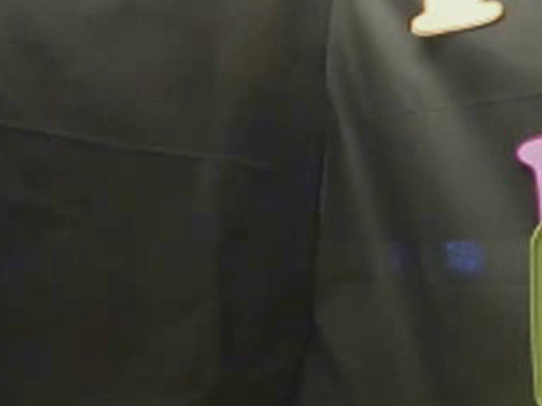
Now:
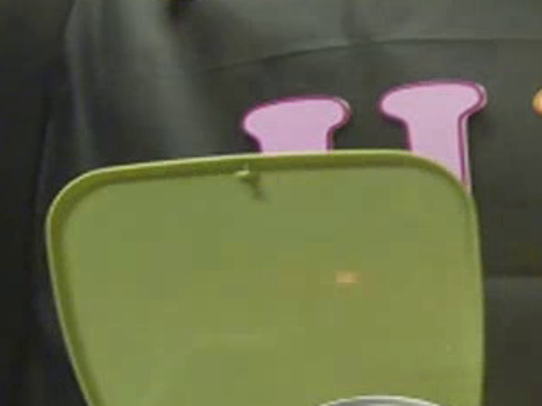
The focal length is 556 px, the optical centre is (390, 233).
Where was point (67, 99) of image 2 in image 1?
[335, 128]
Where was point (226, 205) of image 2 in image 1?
out of view
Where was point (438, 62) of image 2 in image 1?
out of view
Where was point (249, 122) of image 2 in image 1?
[523, 153]
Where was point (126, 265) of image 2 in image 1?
out of view
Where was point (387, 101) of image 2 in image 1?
out of view
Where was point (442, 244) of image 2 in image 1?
out of view
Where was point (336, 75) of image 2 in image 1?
out of view
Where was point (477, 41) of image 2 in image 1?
out of view
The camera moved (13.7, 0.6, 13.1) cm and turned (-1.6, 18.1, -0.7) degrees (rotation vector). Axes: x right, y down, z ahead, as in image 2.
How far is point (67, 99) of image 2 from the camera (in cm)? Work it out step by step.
Match in image 1: (335, 128)
Lens distortion: too large to triangulate
Depth ≈ 80.5 cm
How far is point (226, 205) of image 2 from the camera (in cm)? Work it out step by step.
Match in image 1: out of view, so can't triangulate
Depth ≈ 24.4 cm
